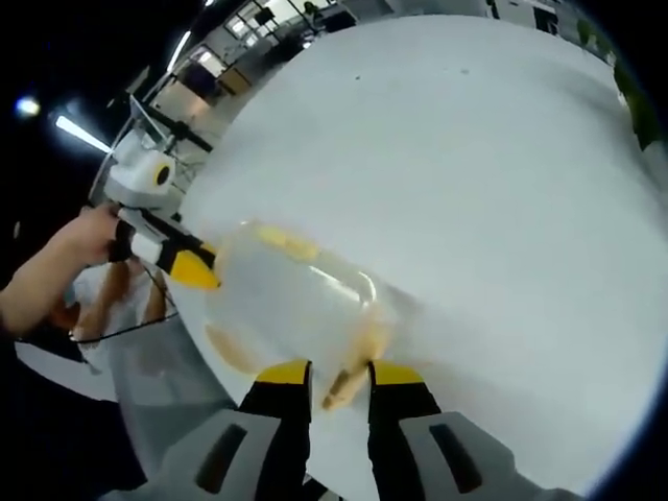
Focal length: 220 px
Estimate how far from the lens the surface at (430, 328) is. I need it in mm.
168
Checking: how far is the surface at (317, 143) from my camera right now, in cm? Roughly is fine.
31
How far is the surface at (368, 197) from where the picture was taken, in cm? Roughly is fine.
24
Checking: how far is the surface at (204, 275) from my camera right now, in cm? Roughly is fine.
17
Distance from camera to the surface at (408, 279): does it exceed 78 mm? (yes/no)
Yes.
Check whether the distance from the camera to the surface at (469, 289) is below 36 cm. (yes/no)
Yes.
